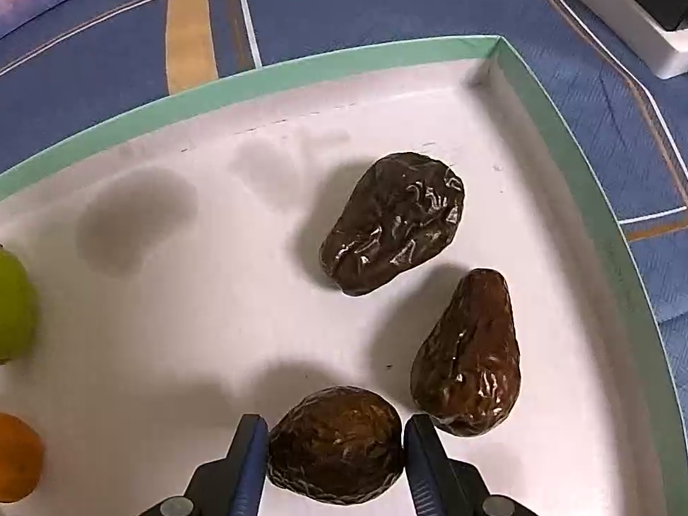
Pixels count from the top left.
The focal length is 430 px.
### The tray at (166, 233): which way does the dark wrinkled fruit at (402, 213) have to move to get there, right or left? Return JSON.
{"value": "left"}

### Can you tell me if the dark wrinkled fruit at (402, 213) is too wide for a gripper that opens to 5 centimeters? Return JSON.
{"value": false}

